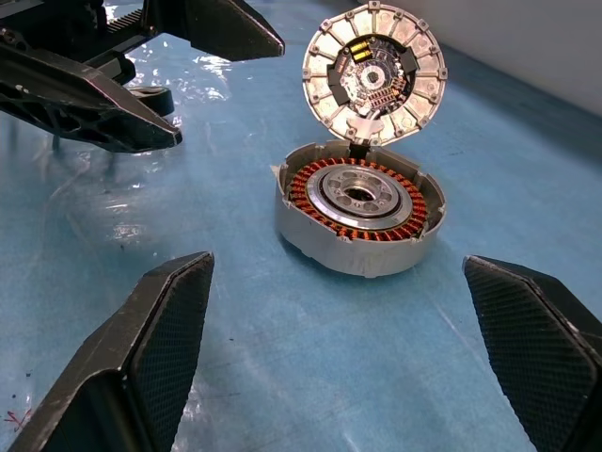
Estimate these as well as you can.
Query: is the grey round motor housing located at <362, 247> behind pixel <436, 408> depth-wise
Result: yes
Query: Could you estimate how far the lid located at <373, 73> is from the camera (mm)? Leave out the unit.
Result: 239
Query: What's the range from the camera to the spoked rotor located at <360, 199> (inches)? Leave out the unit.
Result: 8.0
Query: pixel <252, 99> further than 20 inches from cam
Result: no
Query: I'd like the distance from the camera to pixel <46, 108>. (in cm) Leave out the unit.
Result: 11.5
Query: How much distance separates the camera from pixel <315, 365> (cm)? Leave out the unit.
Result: 15.7
